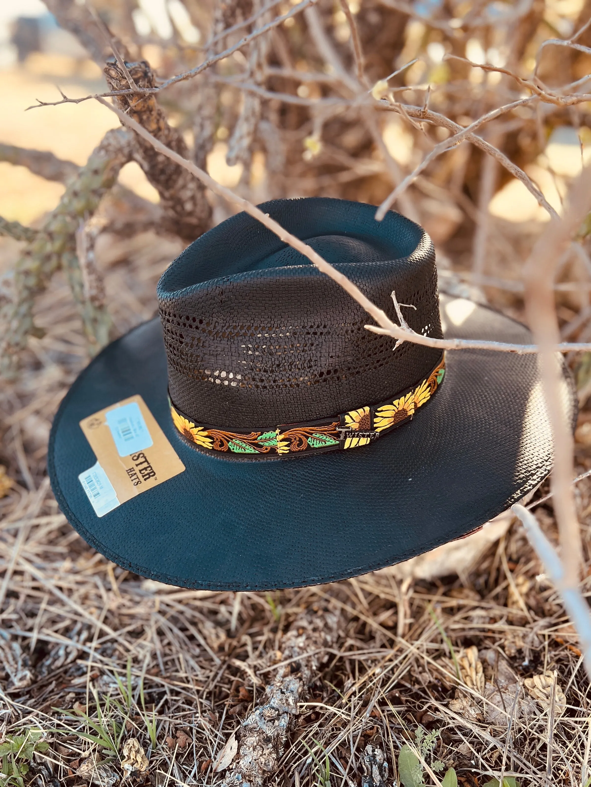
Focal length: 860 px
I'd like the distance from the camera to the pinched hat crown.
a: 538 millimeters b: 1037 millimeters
a: 538 millimeters
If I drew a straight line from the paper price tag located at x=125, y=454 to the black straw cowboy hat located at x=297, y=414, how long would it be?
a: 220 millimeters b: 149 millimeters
b: 149 millimeters
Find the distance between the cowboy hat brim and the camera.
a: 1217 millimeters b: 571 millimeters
b: 571 millimeters
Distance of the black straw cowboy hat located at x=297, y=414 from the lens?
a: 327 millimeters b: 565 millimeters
b: 565 millimeters
